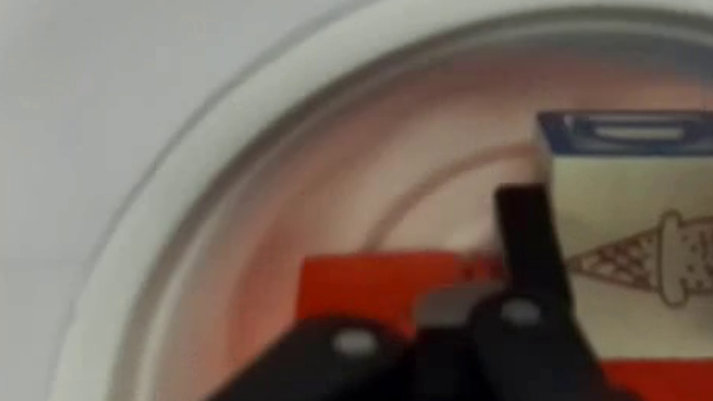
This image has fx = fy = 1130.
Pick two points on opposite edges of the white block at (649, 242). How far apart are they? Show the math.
Actual size ≈ 3.9 cm
Edges: (649, 112), (649, 358)
Size in the image = 358 - 112 = 246 px
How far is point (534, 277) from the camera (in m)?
0.138
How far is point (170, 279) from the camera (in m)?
0.183
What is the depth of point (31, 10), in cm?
20.1
